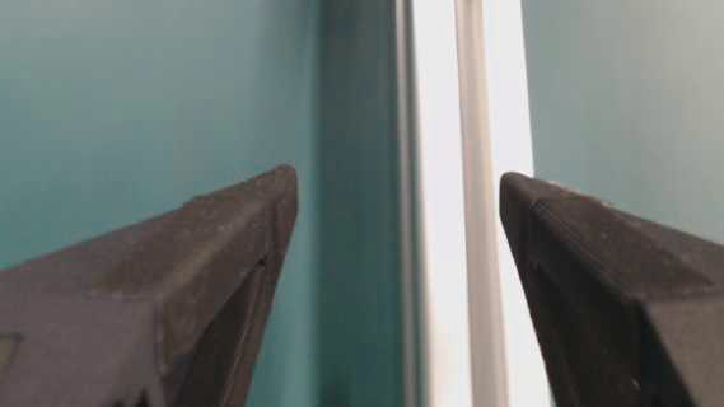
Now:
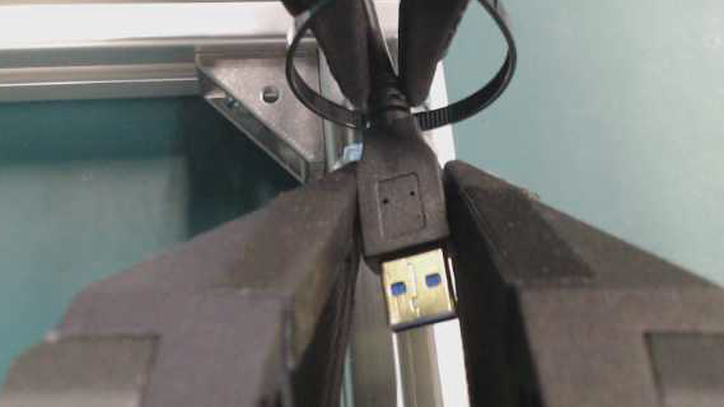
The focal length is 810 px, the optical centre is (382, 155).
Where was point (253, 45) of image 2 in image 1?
out of view
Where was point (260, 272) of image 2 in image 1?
on the gripper
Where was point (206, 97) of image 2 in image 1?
out of view
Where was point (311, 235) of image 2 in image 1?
on the gripper
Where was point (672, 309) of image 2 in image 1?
on the gripper
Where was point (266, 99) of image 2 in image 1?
out of view
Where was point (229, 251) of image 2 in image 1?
on the gripper
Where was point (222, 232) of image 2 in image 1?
on the gripper
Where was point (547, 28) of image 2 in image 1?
out of view
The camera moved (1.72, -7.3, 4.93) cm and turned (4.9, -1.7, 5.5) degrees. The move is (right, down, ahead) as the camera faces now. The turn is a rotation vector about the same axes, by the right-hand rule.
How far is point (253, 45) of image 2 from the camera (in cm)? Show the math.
In image 1: out of view, so can't triangulate
Estimated depth ≈ 18.9 cm
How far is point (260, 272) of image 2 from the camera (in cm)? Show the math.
In image 1: it moves with the camera, so can't triangulate
Estimated depth ≈ 8.9 cm
